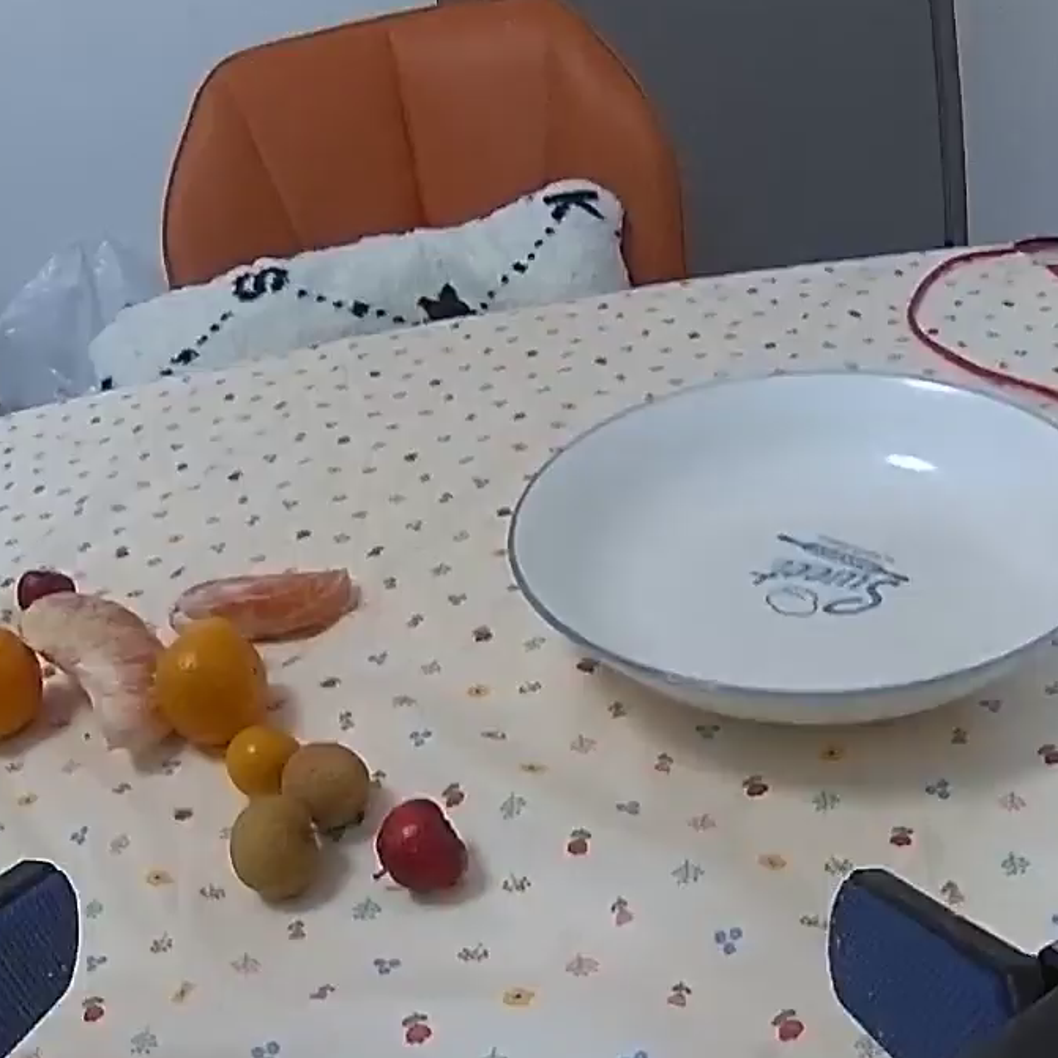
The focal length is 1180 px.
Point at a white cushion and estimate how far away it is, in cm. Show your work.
Pixel: (551, 246)
Opposite edges: (99, 331), (623, 229)
Span in the image = √((623 − 99)² + (331 − 229)²) = 534 px
Real span ≈ 48.0 cm
Depth = focal length × real span / span in the image = 1180 × 48.0 / 534 = 106.1 cm
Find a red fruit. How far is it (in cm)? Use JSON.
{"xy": [418, 844], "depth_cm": 31.5}
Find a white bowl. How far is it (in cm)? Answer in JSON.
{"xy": [812, 544], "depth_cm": 42.0}
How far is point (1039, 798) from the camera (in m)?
0.300
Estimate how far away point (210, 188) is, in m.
1.039
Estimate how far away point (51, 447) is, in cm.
67.8
